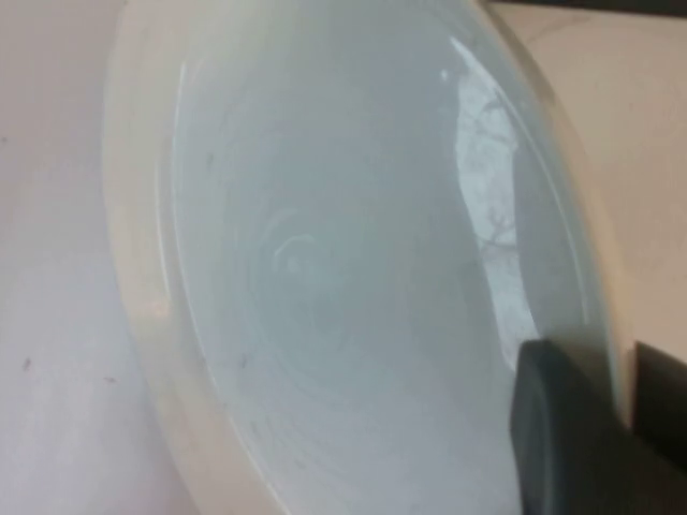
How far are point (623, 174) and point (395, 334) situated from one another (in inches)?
4.98

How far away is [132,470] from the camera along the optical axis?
372mm

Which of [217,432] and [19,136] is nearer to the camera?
[217,432]

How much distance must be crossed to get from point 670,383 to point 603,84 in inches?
7.56

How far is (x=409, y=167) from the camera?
0.580 feet

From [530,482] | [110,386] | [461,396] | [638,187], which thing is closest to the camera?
[530,482]

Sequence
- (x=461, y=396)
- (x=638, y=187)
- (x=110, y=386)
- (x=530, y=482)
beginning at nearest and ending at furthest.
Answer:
(x=530, y=482) → (x=461, y=396) → (x=638, y=187) → (x=110, y=386)

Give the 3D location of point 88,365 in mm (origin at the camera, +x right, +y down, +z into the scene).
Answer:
(-152, 62, 404)

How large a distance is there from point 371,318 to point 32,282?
0.337 meters

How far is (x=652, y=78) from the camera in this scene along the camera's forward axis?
249mm

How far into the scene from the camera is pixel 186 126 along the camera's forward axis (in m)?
0.218

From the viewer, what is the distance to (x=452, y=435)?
178 mm

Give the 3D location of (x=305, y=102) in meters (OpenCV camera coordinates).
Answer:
(-0.009, -0.048, 0.190)

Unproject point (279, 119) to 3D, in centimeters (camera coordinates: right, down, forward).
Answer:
(-1.7, -4.4, 19.7)

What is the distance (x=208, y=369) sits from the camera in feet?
0.782

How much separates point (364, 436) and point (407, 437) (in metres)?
0.015

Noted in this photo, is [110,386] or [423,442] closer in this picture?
[423,442]

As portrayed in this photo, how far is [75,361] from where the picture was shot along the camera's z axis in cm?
41.1

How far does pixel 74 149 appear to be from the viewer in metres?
0.442

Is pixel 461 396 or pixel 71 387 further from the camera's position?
pixel 71 387

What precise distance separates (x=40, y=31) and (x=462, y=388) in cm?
43.8

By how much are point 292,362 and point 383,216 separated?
5.9 centimetres

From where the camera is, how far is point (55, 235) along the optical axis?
1.445 ft
